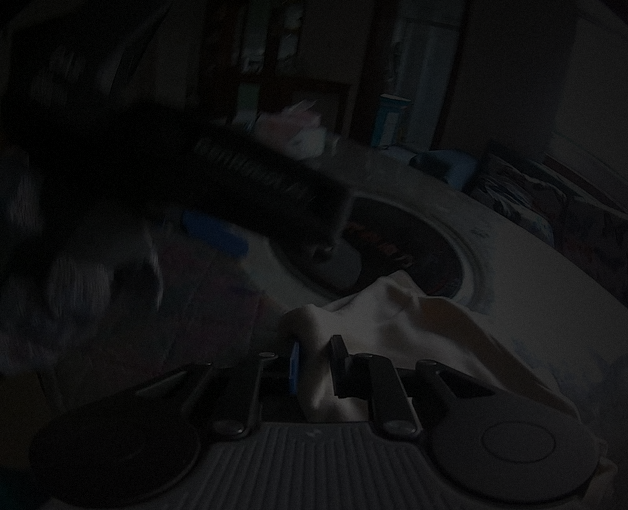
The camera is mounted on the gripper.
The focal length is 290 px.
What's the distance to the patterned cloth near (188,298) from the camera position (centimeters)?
~22.2 centimetres
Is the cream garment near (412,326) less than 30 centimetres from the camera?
yes
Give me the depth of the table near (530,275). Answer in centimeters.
~34.0 centimetres
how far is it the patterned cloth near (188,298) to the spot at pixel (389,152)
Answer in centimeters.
~357.4 centimetres
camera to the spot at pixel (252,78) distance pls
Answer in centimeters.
~230.0 centimetres
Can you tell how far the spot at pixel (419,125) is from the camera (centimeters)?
~389.1 centimetres
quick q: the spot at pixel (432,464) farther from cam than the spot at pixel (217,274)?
no
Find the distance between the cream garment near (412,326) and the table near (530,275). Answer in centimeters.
~27.6 centimetres
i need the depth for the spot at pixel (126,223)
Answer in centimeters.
~8.8 centimetres
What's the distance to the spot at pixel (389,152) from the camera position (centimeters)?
~329.8 centimetres
